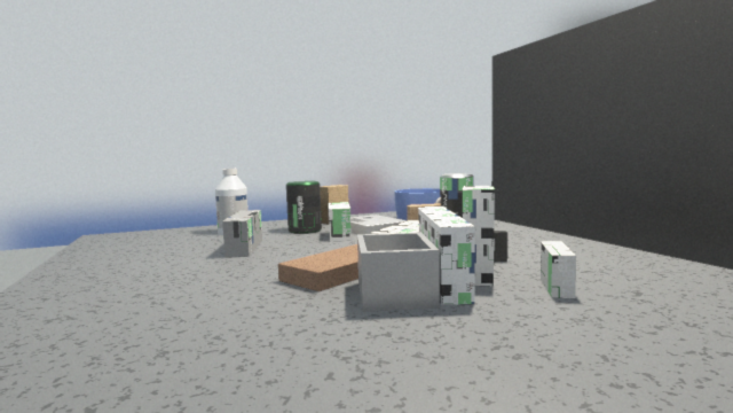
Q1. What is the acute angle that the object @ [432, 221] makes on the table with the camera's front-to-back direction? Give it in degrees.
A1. 1 degree

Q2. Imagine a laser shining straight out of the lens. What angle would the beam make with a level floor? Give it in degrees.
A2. 7 degrees

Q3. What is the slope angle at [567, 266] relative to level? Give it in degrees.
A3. 90 degrees

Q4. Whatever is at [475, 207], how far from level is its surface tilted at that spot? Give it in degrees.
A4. 90 degrees

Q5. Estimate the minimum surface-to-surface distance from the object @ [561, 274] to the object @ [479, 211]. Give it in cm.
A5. 6 centimeters

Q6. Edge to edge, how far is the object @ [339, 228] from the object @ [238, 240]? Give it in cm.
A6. 13 centimeters

